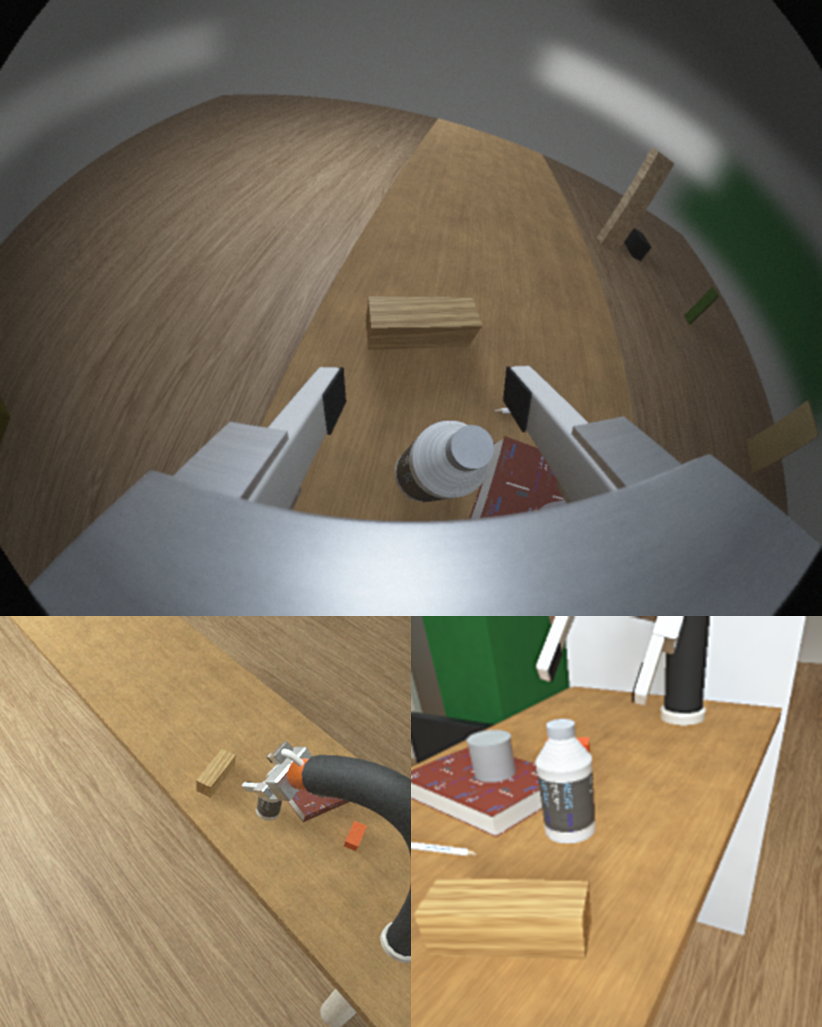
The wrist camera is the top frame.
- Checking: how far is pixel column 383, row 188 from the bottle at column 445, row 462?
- 202.9 cm.
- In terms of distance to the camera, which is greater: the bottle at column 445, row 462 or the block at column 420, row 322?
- The block.
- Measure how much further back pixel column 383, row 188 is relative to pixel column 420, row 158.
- 119.1 cm.
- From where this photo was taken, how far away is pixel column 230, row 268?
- 125.9 cm.
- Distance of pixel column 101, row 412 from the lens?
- 65.6 cm.
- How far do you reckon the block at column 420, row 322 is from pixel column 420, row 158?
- 62.1 cm.
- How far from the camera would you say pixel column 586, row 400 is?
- 36.7 cm.
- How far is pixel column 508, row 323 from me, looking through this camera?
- 43.2 cm.
